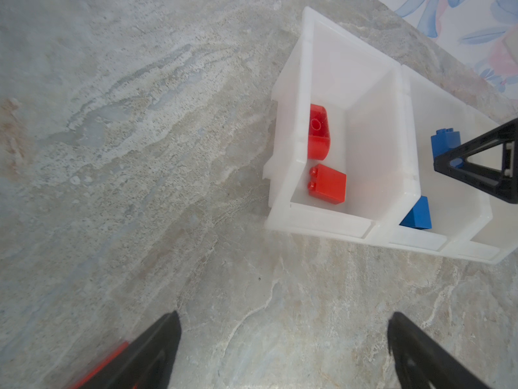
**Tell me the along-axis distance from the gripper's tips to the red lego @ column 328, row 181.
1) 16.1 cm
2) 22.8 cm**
1) 16.1 cm

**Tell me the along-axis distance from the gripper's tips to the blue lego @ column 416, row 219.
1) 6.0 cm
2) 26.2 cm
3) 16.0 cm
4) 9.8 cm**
3) 16.0 cm

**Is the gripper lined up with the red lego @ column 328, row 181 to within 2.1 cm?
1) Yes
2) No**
2) No

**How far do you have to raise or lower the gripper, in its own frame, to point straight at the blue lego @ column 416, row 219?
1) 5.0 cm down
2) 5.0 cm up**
1) 5.0 cm down

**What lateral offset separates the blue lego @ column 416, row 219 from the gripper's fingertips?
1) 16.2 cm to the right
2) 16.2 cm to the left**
1) 16.2 cm to the right

